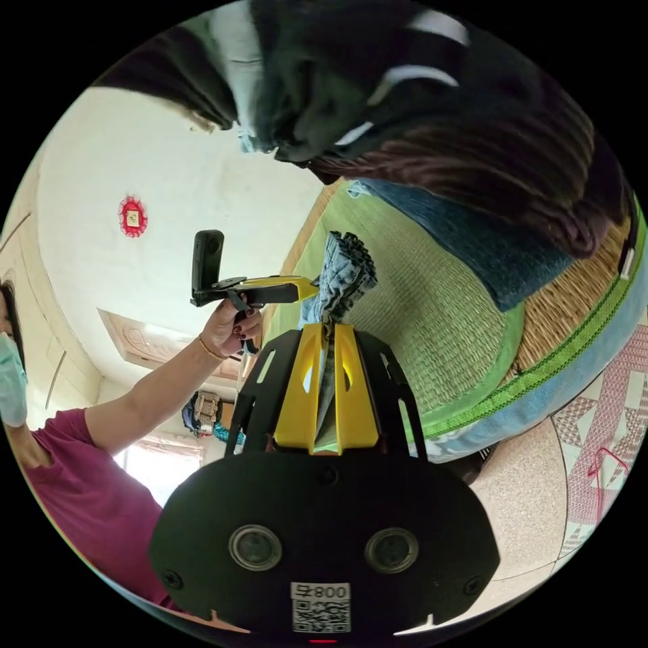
depth to the surface at (308,229) - 0.89 m
range to the surface at (264,262) - 1.16 m
nearer of the surface at (174,336) and the surface at (196,190) - The surface at (196,190)
